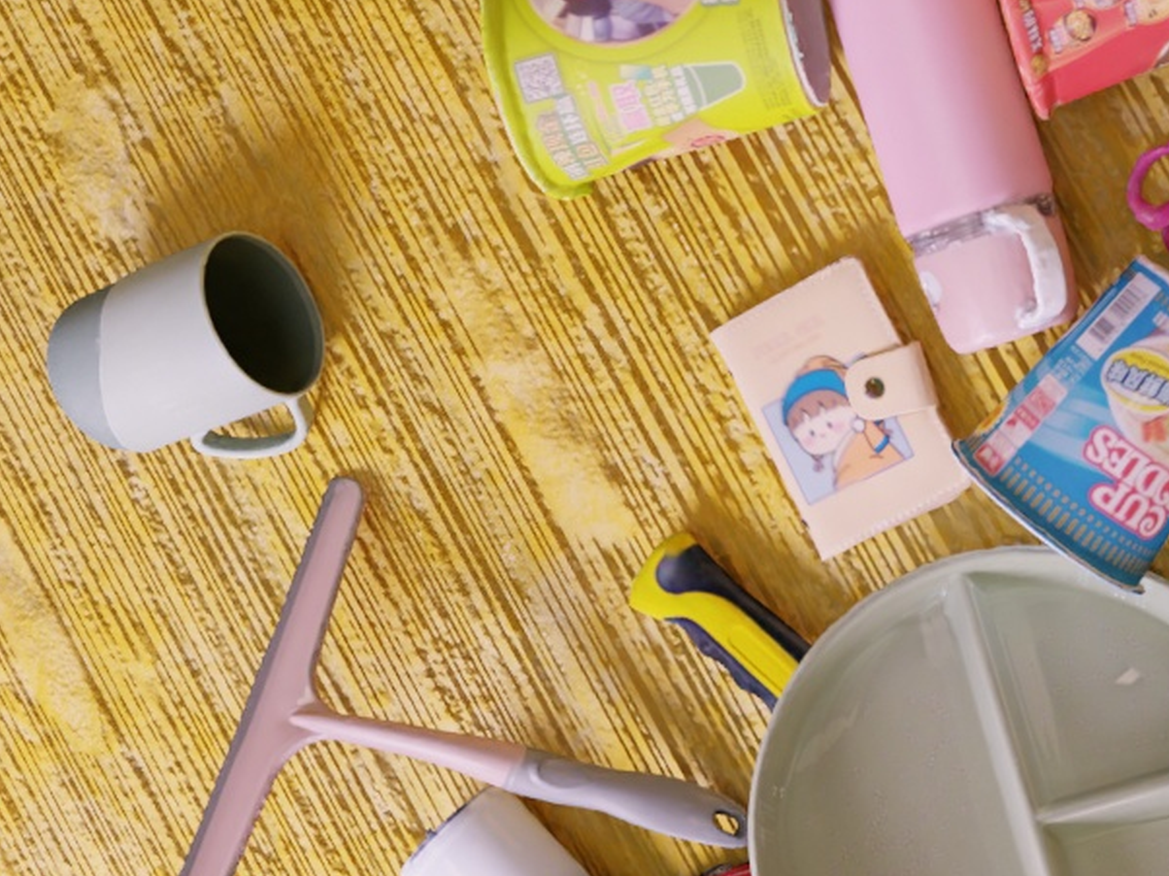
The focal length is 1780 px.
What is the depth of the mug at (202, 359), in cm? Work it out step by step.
Endpoints: (47, 345), (325, 345)
True size ≈ 13.4 cm
Size in the image = 325 − 47 = 278 px
Distance from the camera = focal length × true size ÷ size in the image = 1780 × 13.4 ÷ 278 = 85.8 cm
